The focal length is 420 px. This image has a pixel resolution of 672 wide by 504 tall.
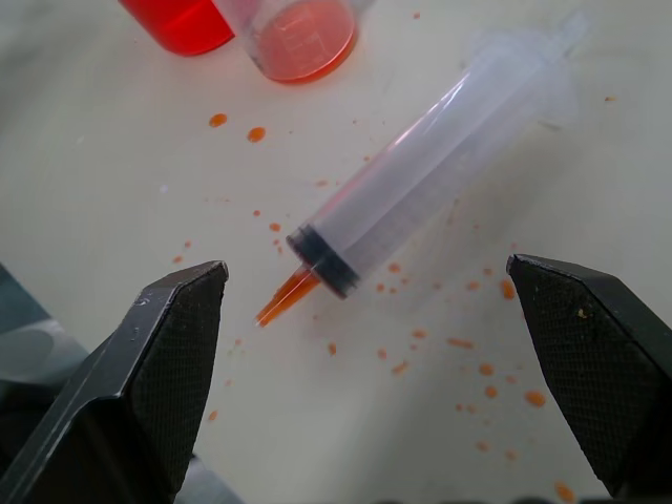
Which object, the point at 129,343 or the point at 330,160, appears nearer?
the point at 129,343

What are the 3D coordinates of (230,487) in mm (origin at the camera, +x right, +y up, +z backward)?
(-44, -104, -181)

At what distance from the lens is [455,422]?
0.161 m

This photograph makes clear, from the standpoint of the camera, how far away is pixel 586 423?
0.074 metres

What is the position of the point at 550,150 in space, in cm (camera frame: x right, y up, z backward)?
(9.8, 4.5, -18.3)

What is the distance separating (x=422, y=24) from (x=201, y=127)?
15.4 cm

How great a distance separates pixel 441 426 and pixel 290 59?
21.5cm

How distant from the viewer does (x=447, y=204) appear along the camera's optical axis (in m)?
0.190

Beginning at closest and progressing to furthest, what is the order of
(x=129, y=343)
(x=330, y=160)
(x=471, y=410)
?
1. (x=129, y=343)
2. (x=471, y=410)
3. (x=330, y=160)

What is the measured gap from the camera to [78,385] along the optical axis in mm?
60

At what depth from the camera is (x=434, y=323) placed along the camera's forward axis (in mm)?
177

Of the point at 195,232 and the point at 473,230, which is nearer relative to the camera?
the point at 473,230

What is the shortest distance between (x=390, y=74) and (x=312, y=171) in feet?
0.246

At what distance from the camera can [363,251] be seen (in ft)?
0.614

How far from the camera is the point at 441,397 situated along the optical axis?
0.166 metres

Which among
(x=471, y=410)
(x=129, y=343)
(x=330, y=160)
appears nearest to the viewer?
(x=129, y=343)

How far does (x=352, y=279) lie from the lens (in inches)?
7.38

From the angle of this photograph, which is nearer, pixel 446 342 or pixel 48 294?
pixel 446 342

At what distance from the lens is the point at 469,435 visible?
0.158 m

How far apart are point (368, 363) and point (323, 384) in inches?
0.86

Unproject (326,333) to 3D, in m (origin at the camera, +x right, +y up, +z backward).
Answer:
(-0.002, -0.037, -0.190)

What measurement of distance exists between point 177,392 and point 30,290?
0.264m

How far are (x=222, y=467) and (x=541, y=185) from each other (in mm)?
188
